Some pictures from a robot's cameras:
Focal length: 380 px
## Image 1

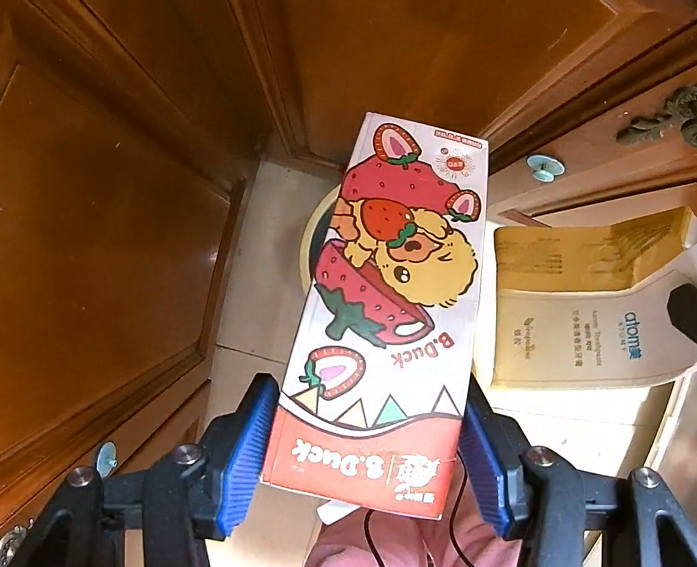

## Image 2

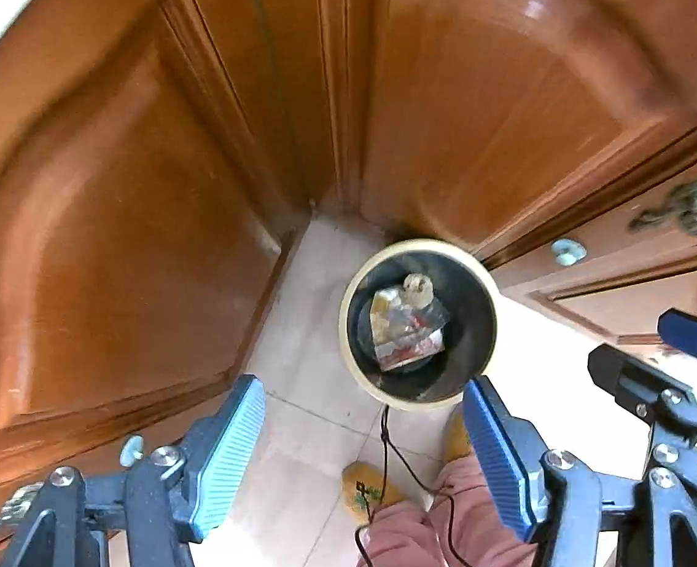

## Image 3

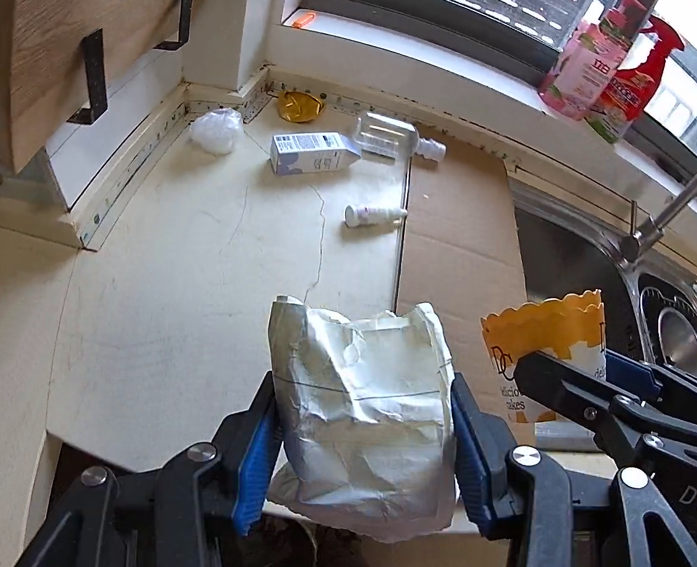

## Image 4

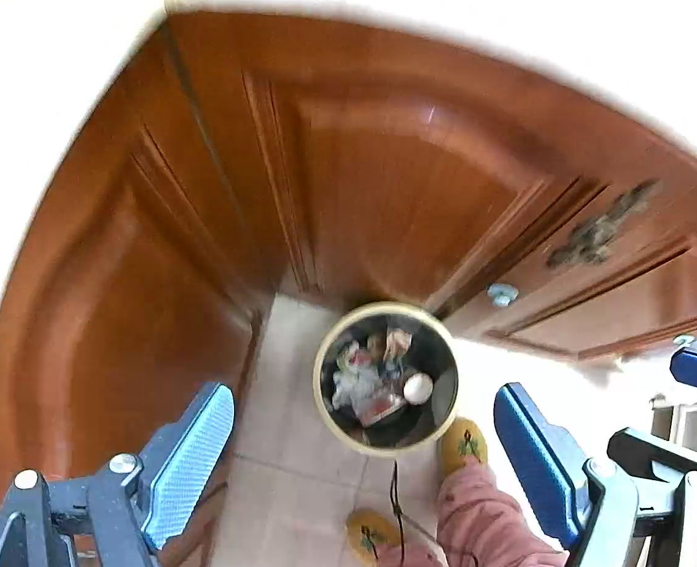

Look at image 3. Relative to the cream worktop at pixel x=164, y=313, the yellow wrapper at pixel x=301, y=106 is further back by 17.9 cm.
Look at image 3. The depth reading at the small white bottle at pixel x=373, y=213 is 41.4 cm.
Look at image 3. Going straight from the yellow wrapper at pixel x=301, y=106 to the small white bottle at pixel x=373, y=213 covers 21.5 cm.
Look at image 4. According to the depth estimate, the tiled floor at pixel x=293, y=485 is 70.9 cm from the camera.
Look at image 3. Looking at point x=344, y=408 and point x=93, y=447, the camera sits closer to point x=344, y=408.
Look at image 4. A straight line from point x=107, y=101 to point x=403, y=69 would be 16.1 cm long.
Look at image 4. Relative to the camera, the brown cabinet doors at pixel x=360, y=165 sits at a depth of 29.7 cm.
